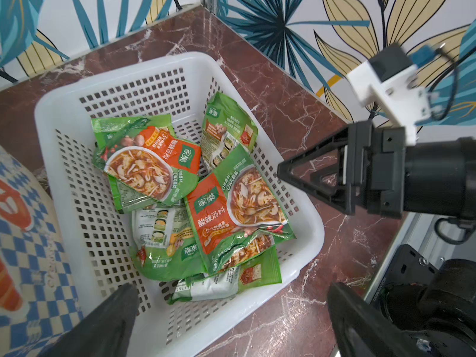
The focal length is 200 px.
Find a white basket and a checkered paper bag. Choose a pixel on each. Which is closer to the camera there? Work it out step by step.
White basket: pixel (171, 84), depth ≈ 35.4 cm
Checkered paper bag: pixel (13, 308), depth ≈ 12.3 cm
Depths: 12.3 < 35.4
Closer to the camera: checkered paper bag
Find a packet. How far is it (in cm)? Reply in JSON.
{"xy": [229, 128], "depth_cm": 32.5}
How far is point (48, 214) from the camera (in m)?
0.220
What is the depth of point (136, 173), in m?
0.312
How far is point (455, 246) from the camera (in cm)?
36.8
